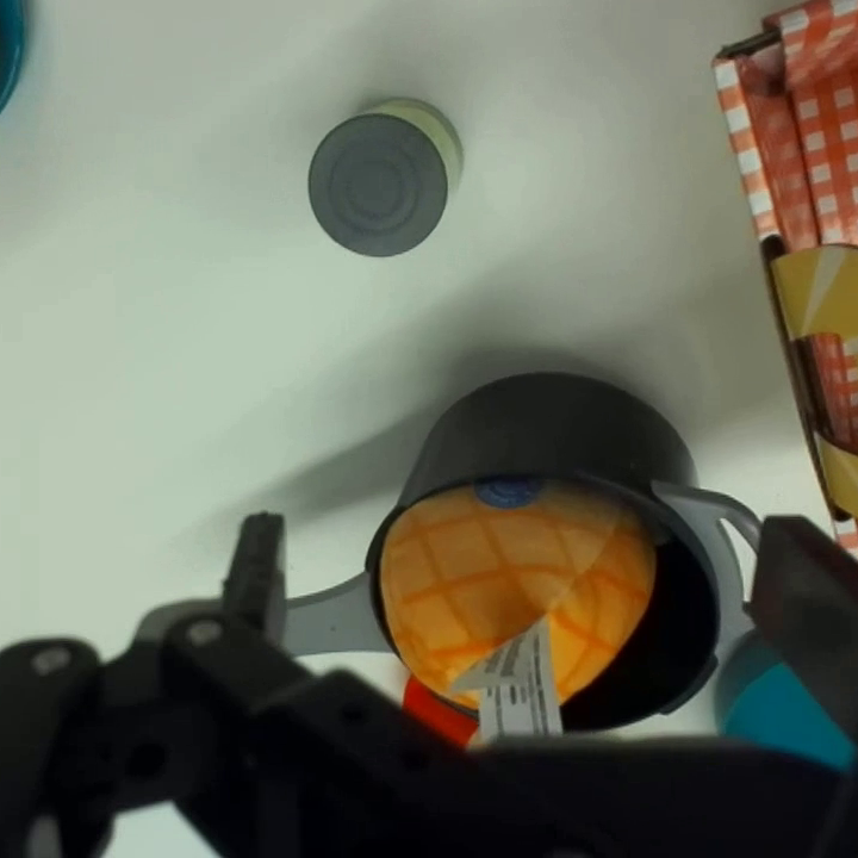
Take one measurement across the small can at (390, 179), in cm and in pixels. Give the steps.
Physical span ≈ 4.2 cm
Endpoints: (337, 126), (437, 226)
Span in pixels = √((437 − 337)² + (226 − 126)²) = 141 px
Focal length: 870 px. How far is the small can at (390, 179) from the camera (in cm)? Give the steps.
Depth = focal length × physical span ÷ span in pixels = 870 × 4.2 ÷ 141 = 25.9 cm
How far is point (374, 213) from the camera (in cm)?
27.1
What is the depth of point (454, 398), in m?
0.36
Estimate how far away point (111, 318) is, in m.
0.37
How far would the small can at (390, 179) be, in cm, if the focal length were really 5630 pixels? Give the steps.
Depth = focal length × physical span ÷ span in pixels = 5630 × 4.2 ÷ 141 = 167.7 cm
